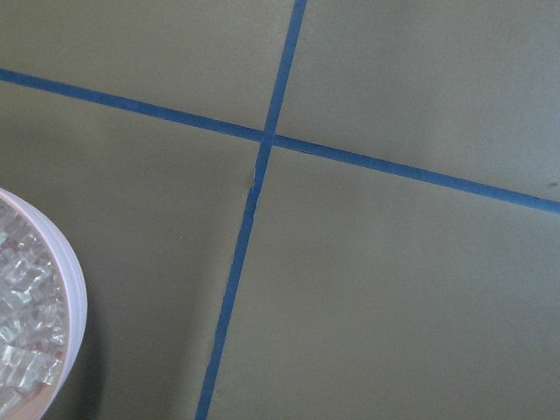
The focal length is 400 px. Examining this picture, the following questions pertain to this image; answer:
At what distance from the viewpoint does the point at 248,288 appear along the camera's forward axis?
1.169ft

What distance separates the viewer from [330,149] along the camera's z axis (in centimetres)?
35.8

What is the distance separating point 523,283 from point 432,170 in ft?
0.434

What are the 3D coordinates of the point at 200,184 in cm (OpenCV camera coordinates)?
(-7.0, -2.1, 35.4)

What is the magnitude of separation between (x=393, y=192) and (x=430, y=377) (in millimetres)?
169

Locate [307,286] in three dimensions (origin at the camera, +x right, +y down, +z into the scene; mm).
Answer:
(23, 69, 358)

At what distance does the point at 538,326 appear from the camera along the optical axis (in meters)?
0.365

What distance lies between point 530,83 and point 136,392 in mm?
445

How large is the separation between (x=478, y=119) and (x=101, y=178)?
337 millimetres

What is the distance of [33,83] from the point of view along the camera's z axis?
0.349m

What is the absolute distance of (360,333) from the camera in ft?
1.181

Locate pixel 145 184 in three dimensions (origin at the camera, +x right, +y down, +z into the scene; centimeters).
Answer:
(-11.8, -2.1, 35.3)

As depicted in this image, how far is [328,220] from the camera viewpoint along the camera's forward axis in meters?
0.358

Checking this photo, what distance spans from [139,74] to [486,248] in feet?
1.124

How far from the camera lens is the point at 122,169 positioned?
1.154ft

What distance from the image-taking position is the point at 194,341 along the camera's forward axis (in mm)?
355

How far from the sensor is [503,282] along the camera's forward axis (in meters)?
0.364

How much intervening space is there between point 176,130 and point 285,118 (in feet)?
0.316
